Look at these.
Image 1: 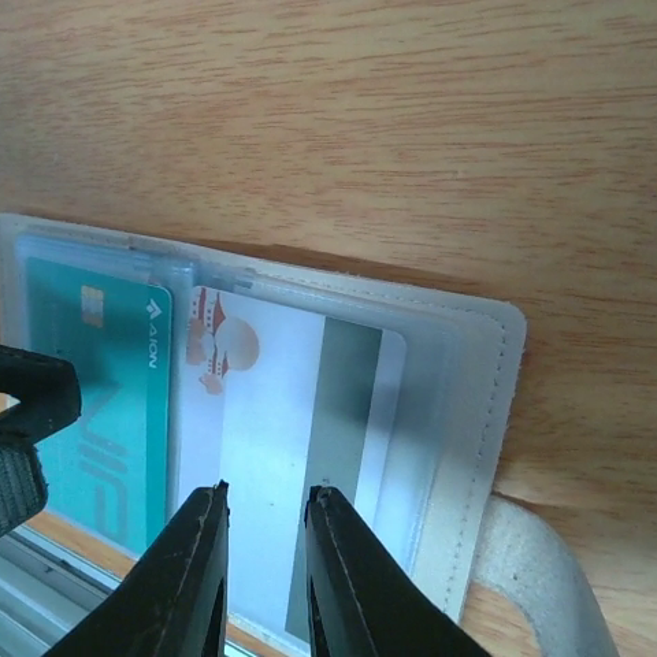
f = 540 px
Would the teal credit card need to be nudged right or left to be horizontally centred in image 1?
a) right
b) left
a)
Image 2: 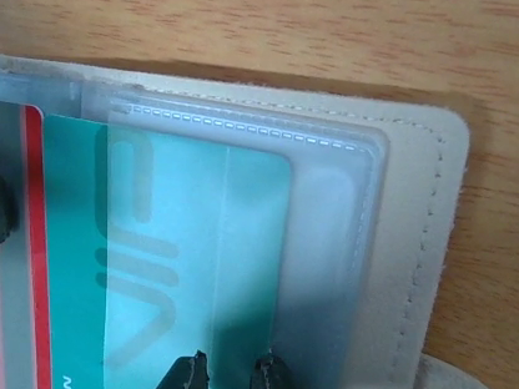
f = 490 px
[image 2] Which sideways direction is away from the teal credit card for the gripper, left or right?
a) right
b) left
a)
